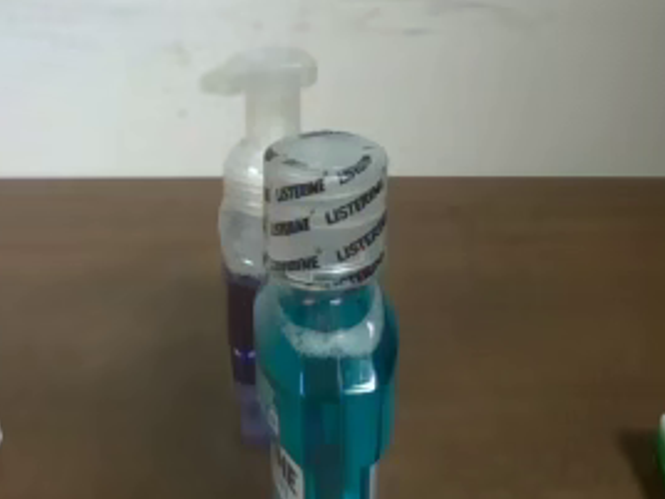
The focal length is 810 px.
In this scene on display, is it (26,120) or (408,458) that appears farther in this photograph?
(26,120)

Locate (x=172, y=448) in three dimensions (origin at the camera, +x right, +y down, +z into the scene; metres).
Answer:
(-0.071, 0.089, 0.366)

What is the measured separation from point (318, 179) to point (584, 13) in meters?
0.466

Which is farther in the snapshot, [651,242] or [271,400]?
[651,242]

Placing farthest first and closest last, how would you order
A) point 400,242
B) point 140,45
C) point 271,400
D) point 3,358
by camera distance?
point 140,45
point 400,242
point 3,358
point 271,400

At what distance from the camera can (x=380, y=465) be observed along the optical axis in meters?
0.353

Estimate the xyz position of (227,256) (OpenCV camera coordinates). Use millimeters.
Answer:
(-43, 3, 337)

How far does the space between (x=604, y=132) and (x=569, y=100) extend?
0.042 m

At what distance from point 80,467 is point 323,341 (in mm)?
196

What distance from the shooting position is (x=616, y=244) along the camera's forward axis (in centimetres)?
54.0

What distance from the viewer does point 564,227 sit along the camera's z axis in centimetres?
56.3

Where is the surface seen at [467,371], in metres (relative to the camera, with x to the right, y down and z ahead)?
(0.071, 0.063, 0.414)

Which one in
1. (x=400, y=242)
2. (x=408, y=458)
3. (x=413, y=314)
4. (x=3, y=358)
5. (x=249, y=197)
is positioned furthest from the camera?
(x=400, y=242)

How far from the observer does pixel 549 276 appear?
0.500 m

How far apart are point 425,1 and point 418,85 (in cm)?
6.3

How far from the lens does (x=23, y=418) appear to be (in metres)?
0.384

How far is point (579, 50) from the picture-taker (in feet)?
1.971

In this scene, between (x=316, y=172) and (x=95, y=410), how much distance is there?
0.797ft

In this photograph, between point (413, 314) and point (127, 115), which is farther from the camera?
point (127, 115)

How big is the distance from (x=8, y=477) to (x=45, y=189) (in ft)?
1.019

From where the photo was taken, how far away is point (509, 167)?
646mm

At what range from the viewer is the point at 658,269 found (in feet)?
1.678

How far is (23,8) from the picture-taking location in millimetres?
577
